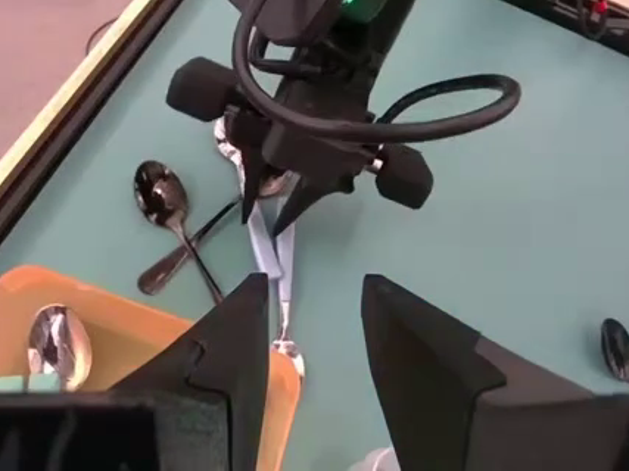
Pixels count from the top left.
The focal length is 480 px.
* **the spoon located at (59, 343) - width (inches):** 1.7
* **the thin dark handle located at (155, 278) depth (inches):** 14.0
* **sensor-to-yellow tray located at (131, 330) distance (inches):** 12.3
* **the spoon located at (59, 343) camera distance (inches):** 11.9
